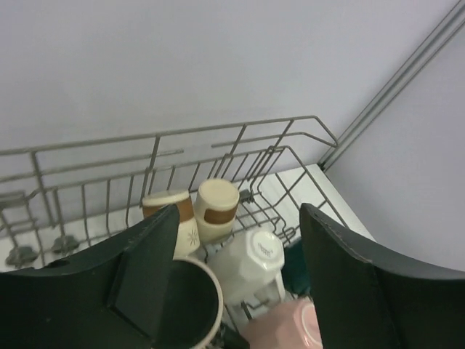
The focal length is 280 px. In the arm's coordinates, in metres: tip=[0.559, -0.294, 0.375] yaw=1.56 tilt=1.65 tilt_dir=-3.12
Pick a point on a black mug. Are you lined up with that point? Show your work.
Black mug: pixel (182, 305)
Spot straight below the gripper: (168, 326)
Error right in the image: about 0.011 m
Error up in the image: about 0.021 m
Image right, in the arm's axes = (cos(yaw), sin(yaw)) = (cos(1.56), sin(1.56)) = (0.011, 1.000)
Image up, in the arm's axes = (-sin(yaw), cos(yaw)) = (-1.000, 0.011)
Move = error right * image right + error up * image up = 0.011 * (0.011, 1.000) + 0.021 * (-1.000, 0.011) = (-0.021, 0.011) m
New position = tip + move = (0.559, -0.294) + (-0.021, 0.011) = (0.538, -0.283) m
Distance to move = sqrt((-0.021)^2 + 0.011^2) = 0.024 m
Lined up (within 0.02 m)? 0.024 >= 0.02, so no
